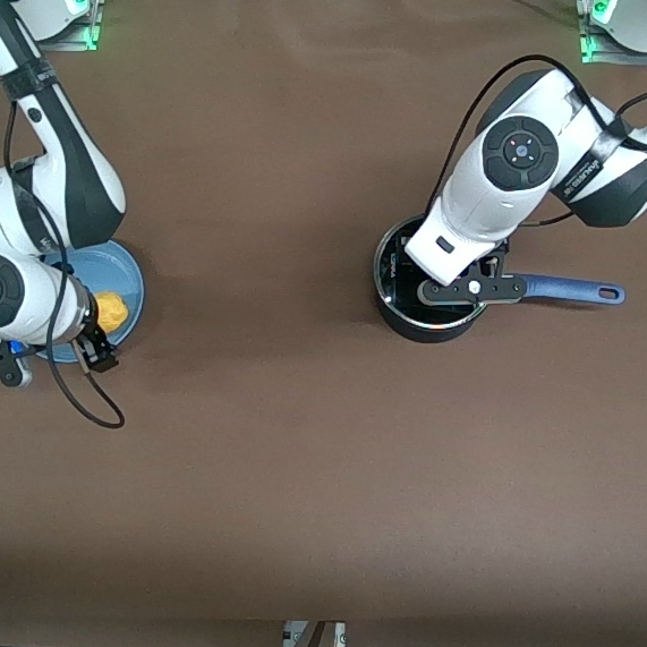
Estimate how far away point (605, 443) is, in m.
1.04
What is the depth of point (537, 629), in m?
0.97
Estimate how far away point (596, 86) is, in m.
1.23
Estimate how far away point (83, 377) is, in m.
1.07
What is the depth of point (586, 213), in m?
0.73
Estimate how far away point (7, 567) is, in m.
0.99
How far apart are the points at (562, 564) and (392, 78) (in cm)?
79.0
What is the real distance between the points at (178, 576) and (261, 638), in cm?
13.6
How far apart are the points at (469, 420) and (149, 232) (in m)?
0.56
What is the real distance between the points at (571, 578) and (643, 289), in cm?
43.6
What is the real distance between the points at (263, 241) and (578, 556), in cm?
63.6
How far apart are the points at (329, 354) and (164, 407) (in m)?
0.25
